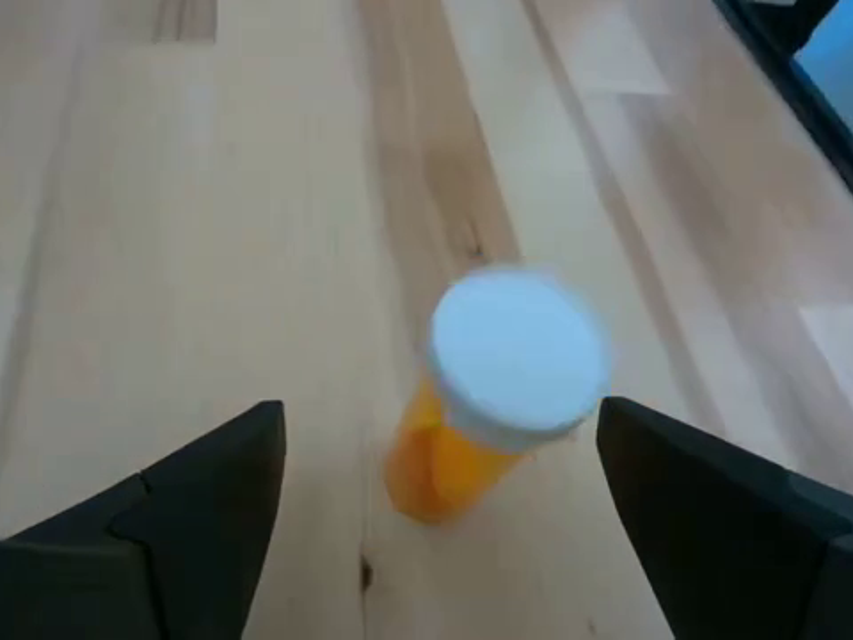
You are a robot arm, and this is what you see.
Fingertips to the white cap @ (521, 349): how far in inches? 1.3 inches
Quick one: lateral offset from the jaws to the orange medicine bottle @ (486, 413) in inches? right: 0.1 inches
